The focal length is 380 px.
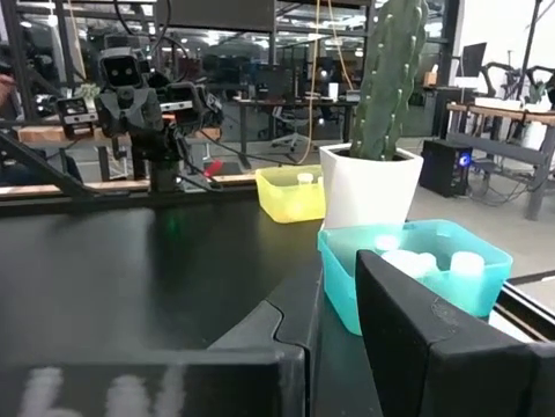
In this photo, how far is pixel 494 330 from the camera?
0.06 m

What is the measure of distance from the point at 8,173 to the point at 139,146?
1341 mm

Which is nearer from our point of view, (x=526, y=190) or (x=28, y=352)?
(x=28, y=352)

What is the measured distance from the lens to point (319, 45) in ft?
14.55

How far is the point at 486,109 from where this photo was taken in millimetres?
2977

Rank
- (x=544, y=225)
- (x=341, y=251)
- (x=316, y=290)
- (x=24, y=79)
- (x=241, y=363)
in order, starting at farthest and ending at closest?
(x=544, y=225)
(x=24, y=79)
(x=341, y=251)
(x=316, y=290)
(x=241, y=363)

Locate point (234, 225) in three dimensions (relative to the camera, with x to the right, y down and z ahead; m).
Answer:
(-0.068, 0.027, 0.611)

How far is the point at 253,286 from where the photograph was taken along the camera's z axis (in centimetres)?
44.5

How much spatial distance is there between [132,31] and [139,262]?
335 millimetres

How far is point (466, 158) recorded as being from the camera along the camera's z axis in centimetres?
324.3

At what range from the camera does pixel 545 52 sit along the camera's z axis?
12.849 ft

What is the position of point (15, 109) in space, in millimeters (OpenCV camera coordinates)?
(-1075, -408, 1635)

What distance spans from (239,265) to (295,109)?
4.42 metres

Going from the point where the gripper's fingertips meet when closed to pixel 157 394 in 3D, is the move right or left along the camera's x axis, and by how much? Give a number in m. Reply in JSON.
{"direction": "left", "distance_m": 0.031}

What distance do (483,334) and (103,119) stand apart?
1.630 ft

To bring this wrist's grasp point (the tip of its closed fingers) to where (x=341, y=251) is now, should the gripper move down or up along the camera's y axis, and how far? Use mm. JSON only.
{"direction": "down", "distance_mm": 33}

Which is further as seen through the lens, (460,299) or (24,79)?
(24,79)

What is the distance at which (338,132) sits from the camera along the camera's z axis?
4879 mm

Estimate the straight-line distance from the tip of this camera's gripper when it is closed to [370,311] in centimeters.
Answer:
2.1

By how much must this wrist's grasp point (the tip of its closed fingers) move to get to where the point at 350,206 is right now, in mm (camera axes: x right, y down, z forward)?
(76, -20, 378)

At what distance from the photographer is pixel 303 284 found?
82 mm

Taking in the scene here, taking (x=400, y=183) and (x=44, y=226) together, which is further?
(x=44, y=226)

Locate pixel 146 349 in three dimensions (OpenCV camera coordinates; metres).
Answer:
(-0.116, 0.126, 0.347)

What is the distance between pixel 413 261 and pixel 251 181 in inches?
19.70

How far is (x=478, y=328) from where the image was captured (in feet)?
0.20

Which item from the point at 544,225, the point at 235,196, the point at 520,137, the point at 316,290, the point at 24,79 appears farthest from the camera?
the point at 520,137

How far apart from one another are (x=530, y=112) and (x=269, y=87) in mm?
2481
